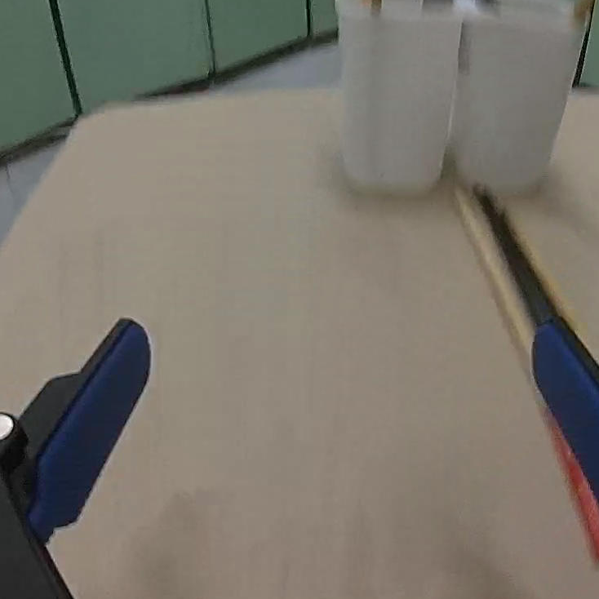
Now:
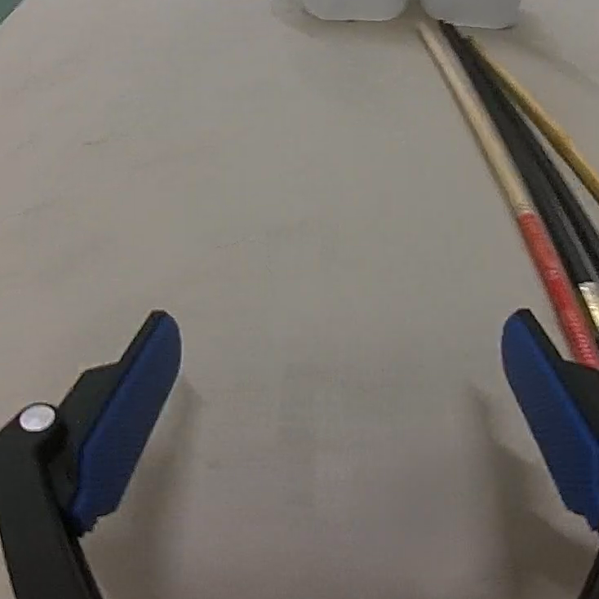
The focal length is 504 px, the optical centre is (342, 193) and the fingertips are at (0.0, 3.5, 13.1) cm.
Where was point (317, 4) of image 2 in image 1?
[360, 176]
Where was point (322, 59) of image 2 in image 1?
[363, 241]
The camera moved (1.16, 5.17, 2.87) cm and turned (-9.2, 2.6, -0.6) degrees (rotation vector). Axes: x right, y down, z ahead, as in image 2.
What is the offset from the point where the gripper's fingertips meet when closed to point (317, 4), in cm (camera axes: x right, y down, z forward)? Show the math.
Match in image 1: (360, 176)
Lens distortion: too large to triangulate
Depth by eye ≈ 29.0 cm
Right of the camera ≈ -1.5 cm
Down from the camera ≈ -11.5 cm
From the fingertips = (right, down, depth) - fingertips = (-1.5, -11.5, 29.0) - (0.0, 3.5, 13.1) = (-1.5, -15.0, 15.9) cm
Would the fingertips close on that exact spot? no
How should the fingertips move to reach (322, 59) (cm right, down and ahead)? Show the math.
Match in image 1: (363, 241)
Lens distortion: small
With the camera's turn undone = (363, 241) rotated by (9.2, -2.6, 0.6) degrees = (340, 160)
Disparity in y = 160 - 59 = 101 px
Pixels from centre = 160 - 193 = -33 px
Depth = (focal length · move down - pixels from centre · move ahead) / disparity = (504 · 5.17 - (-33) · 2.87) / 101 = (2605.68 - (-94.71)) / 101 = 2700.39 / 101 = 26.7 cm
Right of the camera ≈ -1.1 cm
Down from the camera ≈ -7.3 cm
From the fingertips = (right, down, depth) - fingertips = (-1.1, -7.3, 26.7) - (0.0, 3.5, 13.1) = (-1.1, -10.8, 13.6) cm
Would the fingertips close on that exact spot? no
